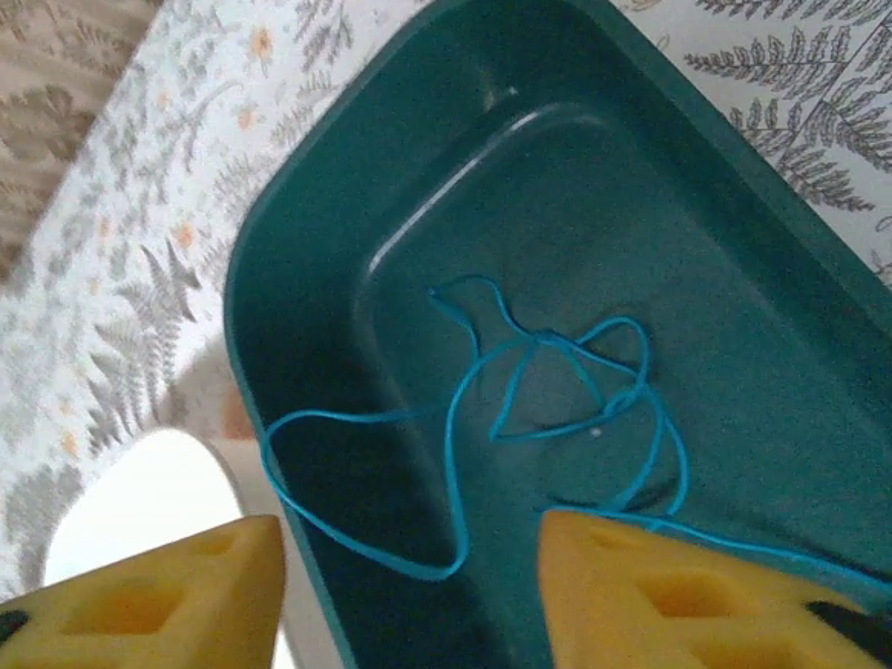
- I need to know whether the dark teal plastic tray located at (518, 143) is less than 0.4 metres from the hand's fingertips. Return JSON.
- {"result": true}
